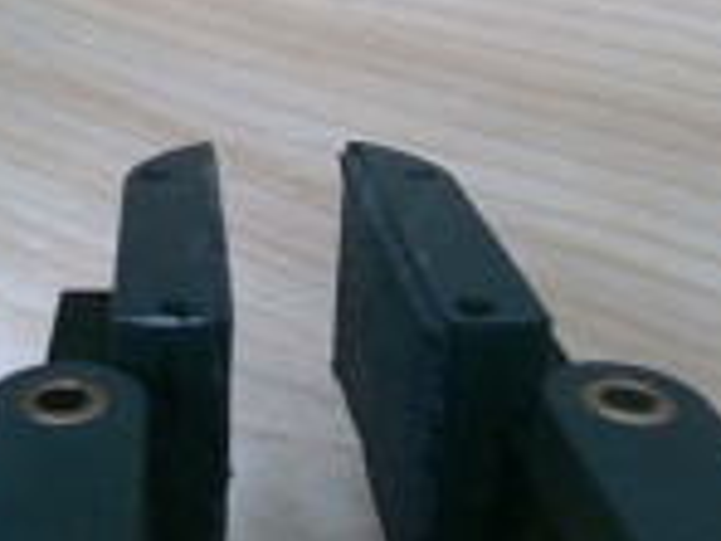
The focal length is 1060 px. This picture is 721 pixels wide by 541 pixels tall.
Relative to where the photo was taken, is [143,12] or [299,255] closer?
[299,255]

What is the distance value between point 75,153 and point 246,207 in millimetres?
29

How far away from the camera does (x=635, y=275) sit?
0.140 m

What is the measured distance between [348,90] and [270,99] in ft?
0.039

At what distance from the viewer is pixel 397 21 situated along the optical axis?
6.61 inches

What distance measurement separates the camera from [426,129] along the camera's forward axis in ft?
0.510

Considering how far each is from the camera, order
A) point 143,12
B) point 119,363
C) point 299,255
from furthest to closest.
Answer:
1. point 143,12
2. point 299,255
3. point 119,363

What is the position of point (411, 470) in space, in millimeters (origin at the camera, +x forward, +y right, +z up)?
(82, 3, -15)

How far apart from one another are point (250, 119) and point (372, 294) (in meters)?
0.073

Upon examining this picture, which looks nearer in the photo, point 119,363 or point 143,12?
point 119,363

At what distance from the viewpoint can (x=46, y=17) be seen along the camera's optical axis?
0.173m

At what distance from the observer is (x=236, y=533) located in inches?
4.85

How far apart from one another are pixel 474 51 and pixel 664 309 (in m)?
0.050

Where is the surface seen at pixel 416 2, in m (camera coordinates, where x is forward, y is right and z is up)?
(0.170, 0.009, 0.043)

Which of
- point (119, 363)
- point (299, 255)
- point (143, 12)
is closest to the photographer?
point (119, 363)

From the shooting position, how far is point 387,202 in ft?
0.299

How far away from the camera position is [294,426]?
13.0cm

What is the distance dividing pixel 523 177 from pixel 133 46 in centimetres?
6.6

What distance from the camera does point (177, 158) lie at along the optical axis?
0.321ft

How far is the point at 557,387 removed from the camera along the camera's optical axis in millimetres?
75

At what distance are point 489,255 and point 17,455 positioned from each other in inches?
1.52

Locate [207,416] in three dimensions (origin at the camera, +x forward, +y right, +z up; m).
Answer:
(0.076, -0.011, -0.010)
